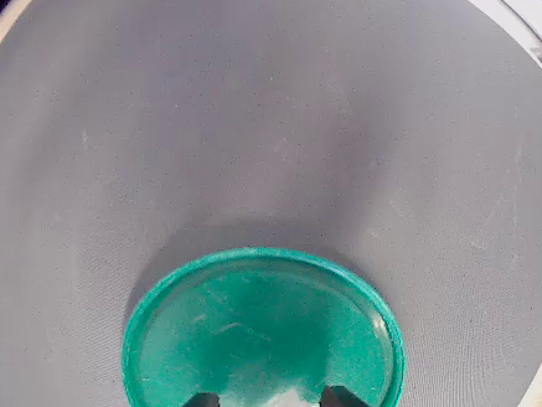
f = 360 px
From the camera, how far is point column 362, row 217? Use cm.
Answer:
about 9.6 cm
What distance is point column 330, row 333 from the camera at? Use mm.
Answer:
about 90 mm
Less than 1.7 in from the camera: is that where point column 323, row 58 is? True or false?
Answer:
false
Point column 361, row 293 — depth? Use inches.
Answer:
about 3.5 in
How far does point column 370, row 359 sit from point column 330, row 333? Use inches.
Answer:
about 0.6 in
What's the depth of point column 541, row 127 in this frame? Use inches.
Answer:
about 4.1 in
